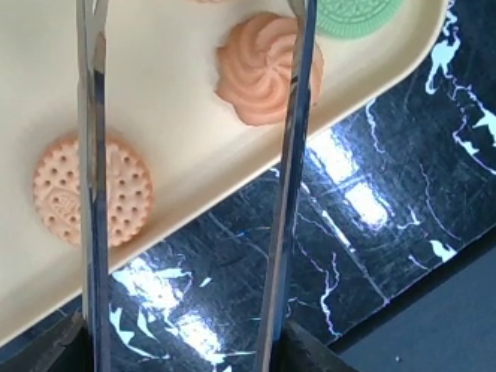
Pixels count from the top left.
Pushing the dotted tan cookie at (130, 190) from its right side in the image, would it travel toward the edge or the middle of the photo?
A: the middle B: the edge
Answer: B
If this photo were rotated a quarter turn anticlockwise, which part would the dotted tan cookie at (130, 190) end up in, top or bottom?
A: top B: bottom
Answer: B
